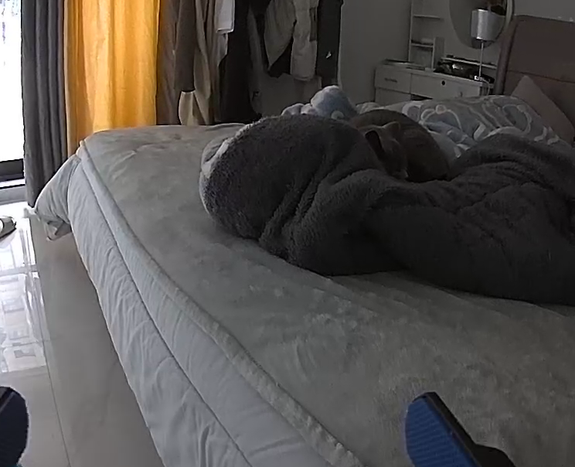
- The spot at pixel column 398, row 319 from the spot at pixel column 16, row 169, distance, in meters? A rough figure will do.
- 2.21 meters
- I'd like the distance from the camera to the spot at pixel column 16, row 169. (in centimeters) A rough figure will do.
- 209 centimeters
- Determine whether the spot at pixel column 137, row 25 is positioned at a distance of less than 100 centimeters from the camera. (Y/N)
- N
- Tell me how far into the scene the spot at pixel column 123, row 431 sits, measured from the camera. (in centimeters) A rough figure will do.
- 82 centimeters
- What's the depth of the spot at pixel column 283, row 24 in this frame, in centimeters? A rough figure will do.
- 211 centimeters
